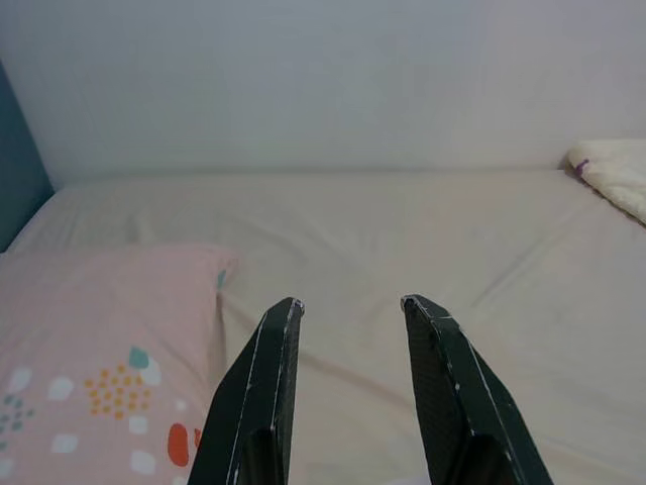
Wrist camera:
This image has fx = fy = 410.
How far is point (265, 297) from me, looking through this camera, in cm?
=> About 64.3 centimeters.
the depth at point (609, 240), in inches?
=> About 32.7 inches.
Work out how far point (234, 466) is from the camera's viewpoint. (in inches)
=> About 2.4 inches.
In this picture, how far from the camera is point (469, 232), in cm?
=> About 81.8 centimeters.
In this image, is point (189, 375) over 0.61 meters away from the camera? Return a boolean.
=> False
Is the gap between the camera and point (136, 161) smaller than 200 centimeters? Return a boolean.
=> True
